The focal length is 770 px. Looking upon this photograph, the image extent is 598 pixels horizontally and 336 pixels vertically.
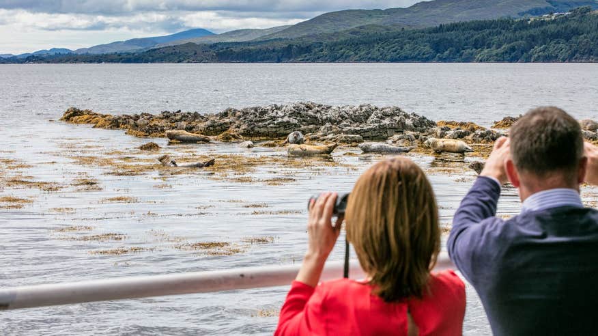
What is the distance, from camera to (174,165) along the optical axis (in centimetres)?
2864

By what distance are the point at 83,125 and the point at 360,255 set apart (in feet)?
172

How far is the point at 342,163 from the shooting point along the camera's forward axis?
29578 mm

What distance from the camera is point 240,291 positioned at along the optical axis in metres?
12.4

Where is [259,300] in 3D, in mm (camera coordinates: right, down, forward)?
(-596, 2005, 11688)

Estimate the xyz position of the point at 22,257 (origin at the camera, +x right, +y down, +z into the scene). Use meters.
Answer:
(-5.21, 1.69, 14.52)

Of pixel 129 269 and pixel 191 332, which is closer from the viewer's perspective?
pixel 191 332

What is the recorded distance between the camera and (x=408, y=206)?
2.17 metres

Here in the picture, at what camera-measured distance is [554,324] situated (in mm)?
2430

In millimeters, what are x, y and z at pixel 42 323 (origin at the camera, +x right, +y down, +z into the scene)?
(-3599, 2181, 10812)

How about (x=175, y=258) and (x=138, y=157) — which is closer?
(x=175, y=258)

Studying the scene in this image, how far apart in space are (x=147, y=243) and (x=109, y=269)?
230 cm

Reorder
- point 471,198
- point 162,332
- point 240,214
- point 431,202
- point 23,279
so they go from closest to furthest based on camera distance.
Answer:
1. point 431,202
2. point 471,198
3. point 162,332
4. point 23,279
5. point 240,214

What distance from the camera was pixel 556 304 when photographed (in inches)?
95.3

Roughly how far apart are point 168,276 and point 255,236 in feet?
44.9

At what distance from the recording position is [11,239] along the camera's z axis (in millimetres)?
16188

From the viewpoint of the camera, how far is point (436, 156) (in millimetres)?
31719

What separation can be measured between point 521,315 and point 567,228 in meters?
0.32

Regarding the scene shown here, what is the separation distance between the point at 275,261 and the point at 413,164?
1195 cm

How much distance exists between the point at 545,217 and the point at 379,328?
0.70 metres

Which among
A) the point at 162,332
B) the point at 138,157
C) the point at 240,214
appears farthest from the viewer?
the point at 138,157

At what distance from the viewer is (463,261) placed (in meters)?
2.54

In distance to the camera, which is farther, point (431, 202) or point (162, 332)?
point (162, 332)
